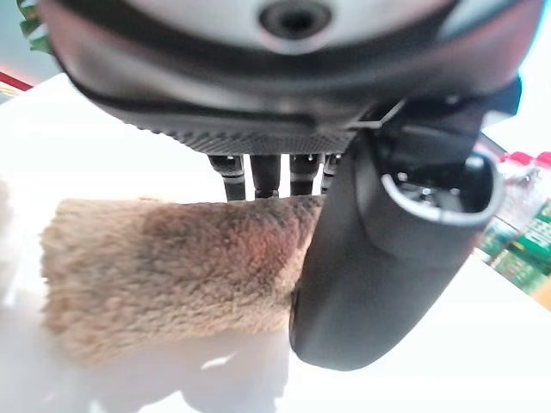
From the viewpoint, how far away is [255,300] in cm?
11.0

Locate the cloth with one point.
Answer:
(173, 268)

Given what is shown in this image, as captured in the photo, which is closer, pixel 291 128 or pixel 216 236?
pixel 291 128

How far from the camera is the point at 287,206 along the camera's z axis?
117mm

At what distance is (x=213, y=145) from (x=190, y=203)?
0.135 ft

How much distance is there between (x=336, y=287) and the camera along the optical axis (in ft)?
0.25

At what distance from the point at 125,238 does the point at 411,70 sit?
10.6cm

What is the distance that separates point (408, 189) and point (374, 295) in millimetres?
31

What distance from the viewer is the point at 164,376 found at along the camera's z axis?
0.11 meters

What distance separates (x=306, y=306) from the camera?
90mm

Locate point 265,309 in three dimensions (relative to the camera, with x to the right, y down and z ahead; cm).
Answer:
(-1.0, 3.9, 11.3)

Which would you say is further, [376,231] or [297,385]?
[297,385]

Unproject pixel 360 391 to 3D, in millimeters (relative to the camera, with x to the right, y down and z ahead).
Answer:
(39, 94, 143)

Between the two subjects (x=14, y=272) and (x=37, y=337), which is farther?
(x=14, y=272)

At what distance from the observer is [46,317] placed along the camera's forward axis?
0.09 meters

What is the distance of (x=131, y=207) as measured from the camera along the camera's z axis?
0.11 meters

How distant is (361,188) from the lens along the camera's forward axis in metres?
0.06

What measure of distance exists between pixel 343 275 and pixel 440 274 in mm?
24
